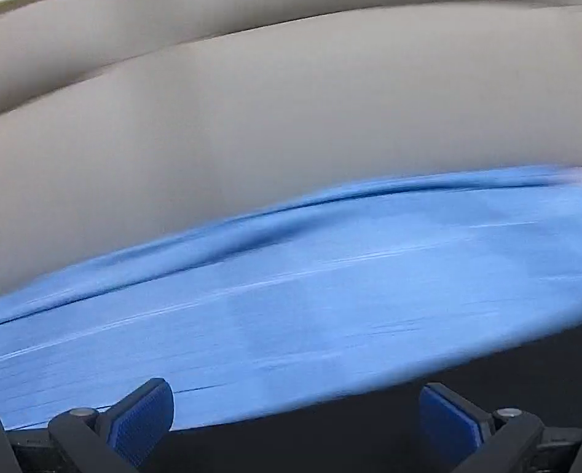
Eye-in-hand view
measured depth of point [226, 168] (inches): 20.1
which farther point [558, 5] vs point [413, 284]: point [558, 5]
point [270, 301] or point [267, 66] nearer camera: point [270, 301]
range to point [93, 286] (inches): 17.1
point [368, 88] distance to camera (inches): 19.8
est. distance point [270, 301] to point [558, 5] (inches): 24.3
